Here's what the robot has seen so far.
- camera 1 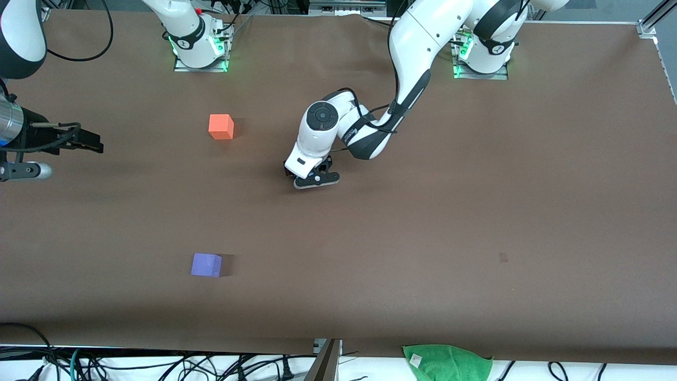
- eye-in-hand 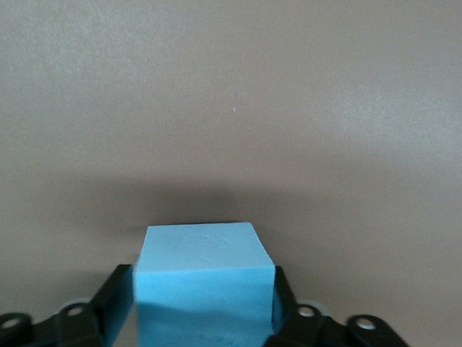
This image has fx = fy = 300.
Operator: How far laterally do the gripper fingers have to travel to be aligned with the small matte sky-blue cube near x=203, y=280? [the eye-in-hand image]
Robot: right by 0.4 cm
